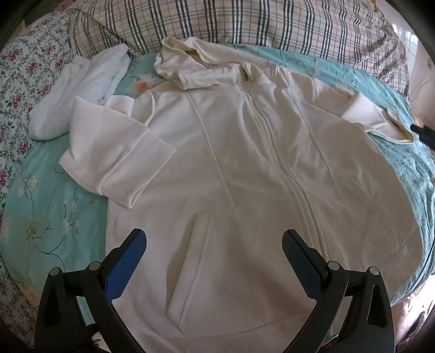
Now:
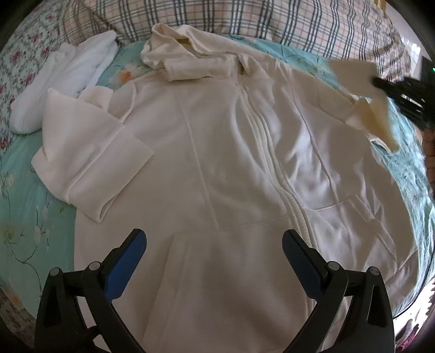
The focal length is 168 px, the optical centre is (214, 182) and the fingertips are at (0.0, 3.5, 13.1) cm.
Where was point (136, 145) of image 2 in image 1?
[161, 144]
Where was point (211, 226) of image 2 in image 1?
[228, 204]
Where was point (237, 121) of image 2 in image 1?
[245, 121]
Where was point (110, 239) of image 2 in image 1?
[140, 222]
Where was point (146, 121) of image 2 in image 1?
[167, 124]
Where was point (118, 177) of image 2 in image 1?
[146, 170]
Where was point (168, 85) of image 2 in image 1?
[182, 93]
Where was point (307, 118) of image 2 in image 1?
[306, 115]
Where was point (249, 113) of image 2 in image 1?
[255, 114]
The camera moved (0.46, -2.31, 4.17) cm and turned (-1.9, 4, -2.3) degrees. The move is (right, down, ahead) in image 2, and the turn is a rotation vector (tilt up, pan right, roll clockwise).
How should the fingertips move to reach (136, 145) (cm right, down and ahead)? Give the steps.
In image 1: (161, 144)
Lens distortion: too large to triangulate
Depth by eye ≈ 20.2 cm
Right of the camera ≈ -10.2 cm
Down from the camera ≈ -4.9 cm
Offset = (right, down, depth) - fingertips = (-10.2, -4.9, 20.2) - (0.0, 3.5, 13.1) = (-10.2, -8.4, 7.1) cm
Would closing now pinch that exact spot? no
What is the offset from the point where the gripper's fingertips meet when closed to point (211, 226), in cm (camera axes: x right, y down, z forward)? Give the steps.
In image 1: (228, 204)
Lens distortion: small
With the camera's turn undone = (228, 204) rotated by (1.9, -4, 2.3) degrees = (215, 199)
Parallax in y = 199 - 226 = -27 px
Pixels from centre = 199 - 182 = 17 px
Depth = (focal length * move down - pixels from centre * move ahead) / parallax = (168 * (-2.31) - 17 * 4.17) / (-27) = (-388.08 - 70.89) / (-27) = -458.97 / (-27) = 17.0 cm
Right of the camera ≈ -0.2 cm
Down from the camera ≈ 4.6 cm
Offset = (right, down, depth) - fingertips = (-0.2, 4.6, 17.0) - (0.0, 3.5, 13.1) = (-0.2, 1.1, 3.9) cm
Would closing now pinch that exact spot? no
